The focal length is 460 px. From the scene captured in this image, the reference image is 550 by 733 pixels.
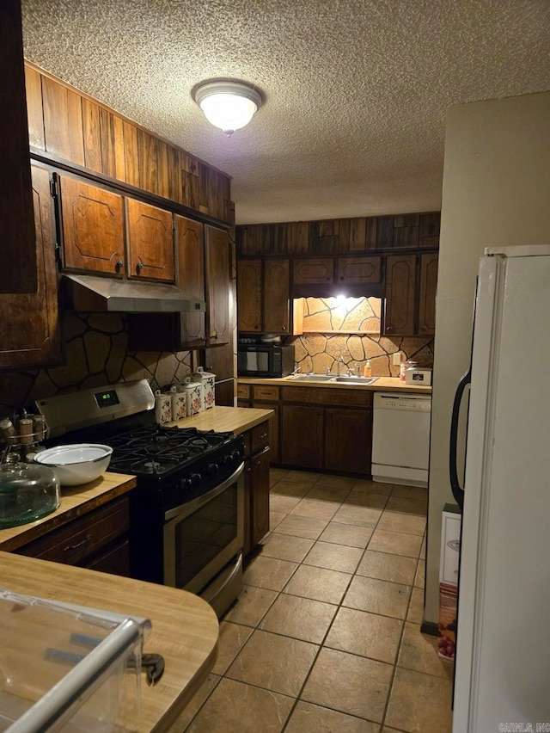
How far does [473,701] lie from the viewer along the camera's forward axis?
1428mm

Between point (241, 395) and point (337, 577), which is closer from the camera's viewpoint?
point (337, 577)

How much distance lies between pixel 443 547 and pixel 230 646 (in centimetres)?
111

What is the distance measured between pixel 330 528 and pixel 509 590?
2.17 metres

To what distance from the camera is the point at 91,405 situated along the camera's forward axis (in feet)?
7.80

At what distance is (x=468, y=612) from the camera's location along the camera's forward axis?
55.8 inches

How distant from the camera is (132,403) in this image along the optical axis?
2648 mm

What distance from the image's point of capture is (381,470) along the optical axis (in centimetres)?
431

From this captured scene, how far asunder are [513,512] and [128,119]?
2.43m

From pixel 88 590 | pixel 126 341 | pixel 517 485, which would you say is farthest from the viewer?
pixel 126 341

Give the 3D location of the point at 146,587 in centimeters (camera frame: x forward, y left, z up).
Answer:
(104, 29, -49)

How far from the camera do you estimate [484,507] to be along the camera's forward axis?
138 cm

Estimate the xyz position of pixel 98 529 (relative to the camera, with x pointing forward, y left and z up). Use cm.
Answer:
(174, 66, -61)

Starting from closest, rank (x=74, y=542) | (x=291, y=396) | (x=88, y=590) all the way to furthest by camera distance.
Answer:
1. (x=88, y=590)
2. (x=74, y=542)
3. (x=291, y=396)

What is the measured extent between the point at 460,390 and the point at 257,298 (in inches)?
135

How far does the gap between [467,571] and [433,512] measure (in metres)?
0.89

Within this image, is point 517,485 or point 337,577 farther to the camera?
point 337,577

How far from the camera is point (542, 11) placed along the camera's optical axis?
1479mm

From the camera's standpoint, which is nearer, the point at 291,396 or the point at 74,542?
the point at 74,542

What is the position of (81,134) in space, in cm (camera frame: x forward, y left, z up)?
(210, 88, 105)

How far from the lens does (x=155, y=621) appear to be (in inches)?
35.8

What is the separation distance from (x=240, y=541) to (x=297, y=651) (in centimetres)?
64

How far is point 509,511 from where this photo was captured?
1345 mm
